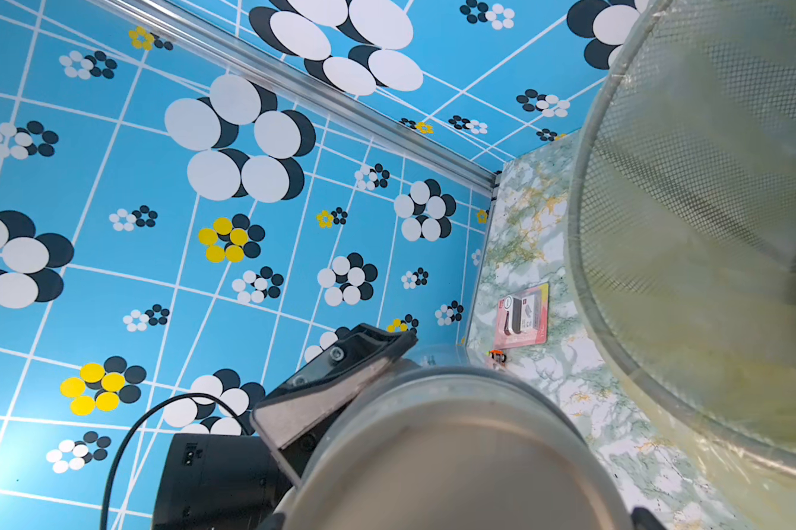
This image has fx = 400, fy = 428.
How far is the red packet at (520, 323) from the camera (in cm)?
65.2
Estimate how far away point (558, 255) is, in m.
0.643
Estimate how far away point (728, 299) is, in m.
0.278
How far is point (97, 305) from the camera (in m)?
0.626
